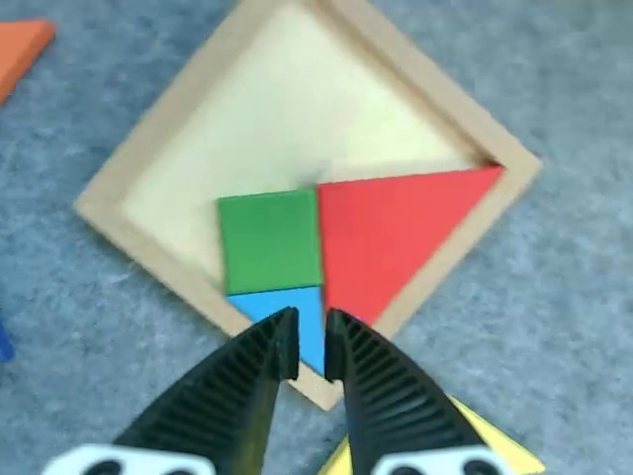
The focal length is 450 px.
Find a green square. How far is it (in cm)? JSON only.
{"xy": [269, 241], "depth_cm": 15.8}
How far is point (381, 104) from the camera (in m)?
0.162
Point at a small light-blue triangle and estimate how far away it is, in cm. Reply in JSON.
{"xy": [262, 302], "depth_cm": 16.1}
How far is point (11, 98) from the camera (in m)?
0.160
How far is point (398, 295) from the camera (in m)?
0.163
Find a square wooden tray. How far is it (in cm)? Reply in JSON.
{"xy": [287, 110], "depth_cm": 16.1}
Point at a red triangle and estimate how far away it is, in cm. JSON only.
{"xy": [397, 233], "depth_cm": 16.0}
